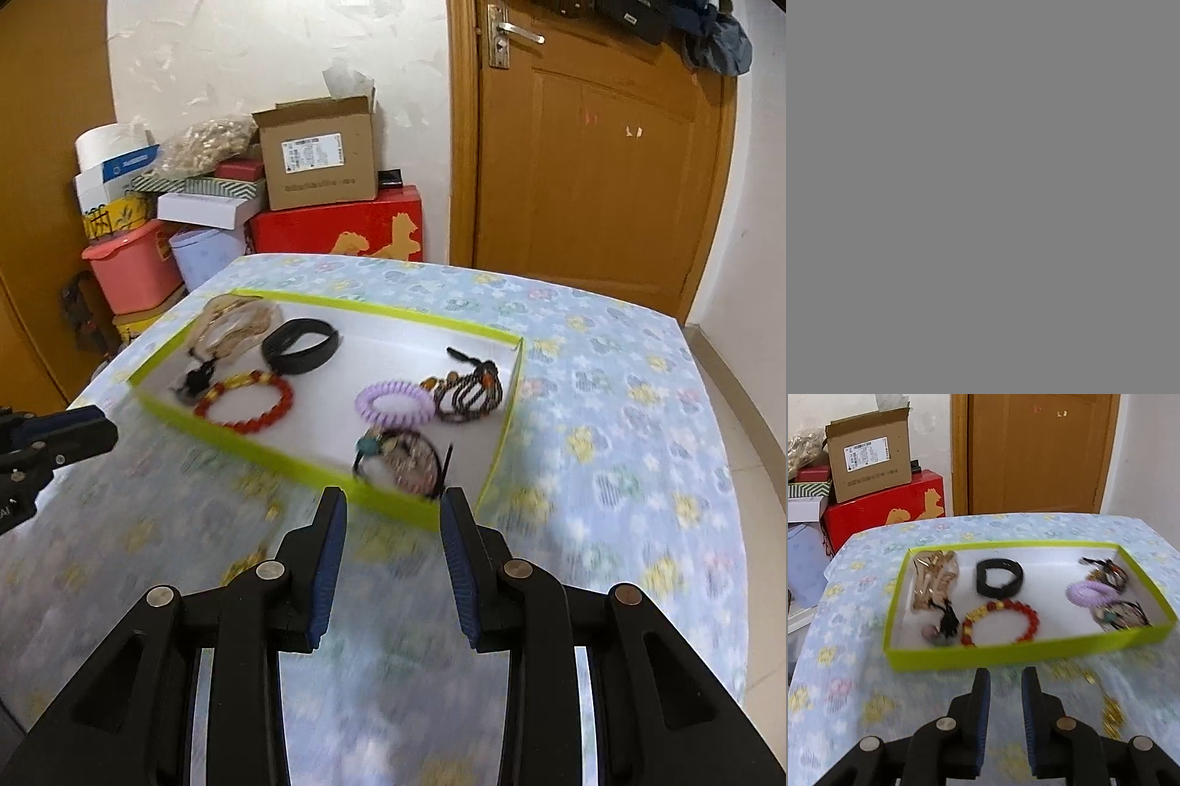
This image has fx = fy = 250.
Query: Say the depth of the desk seen at (1151, 696). Reply in plain English.
Result: About 6.7 inches.
Query: Give the depth of the spot at pixel (1016, 428) relative to the camera. Reply in plain English.
Result: The depth is 34.0 inches.
Query: The desk seen at (1151, 696) to the spot at pixel (1016, 428), how far? Reply in plain English.
Result: 40.2 inches
Query: Which has the lower depth value, the green tray seen at (1024, 653) or the spot at pixel (961, 590)? Reply in plain English.
Result: That's the green tray seen at (1024, 653).
Query: hey which is further back, the spot at pixel (854, 545) or the spot at pixel (1064, 751)
Reply in plain English.
Result: The spot at pixel (854, 545) is farther.
